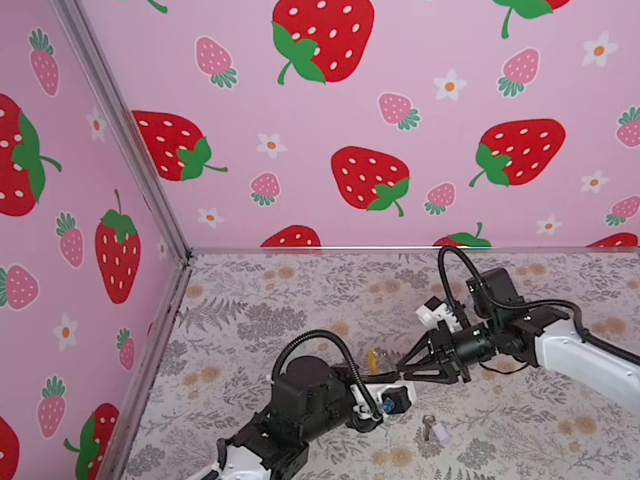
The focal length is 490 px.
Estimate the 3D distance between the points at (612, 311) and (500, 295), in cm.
52.8
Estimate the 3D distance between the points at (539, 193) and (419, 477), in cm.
69.1
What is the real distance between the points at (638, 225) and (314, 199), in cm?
79.5
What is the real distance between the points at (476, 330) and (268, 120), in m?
0.615
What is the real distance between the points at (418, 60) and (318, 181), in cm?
34.9
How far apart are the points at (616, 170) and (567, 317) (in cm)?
59.9
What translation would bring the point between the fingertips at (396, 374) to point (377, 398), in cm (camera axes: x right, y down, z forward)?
-2.8, 1.2, -13.2
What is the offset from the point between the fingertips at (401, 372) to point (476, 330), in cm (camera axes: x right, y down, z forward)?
11.5, -7.0, -4.2
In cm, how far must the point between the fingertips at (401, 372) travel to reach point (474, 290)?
18.0
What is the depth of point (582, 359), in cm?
60.0
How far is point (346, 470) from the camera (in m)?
0.895
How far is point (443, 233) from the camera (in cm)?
124.1
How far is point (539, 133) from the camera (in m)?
1.042
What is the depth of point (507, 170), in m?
1.112
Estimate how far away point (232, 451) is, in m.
0.593
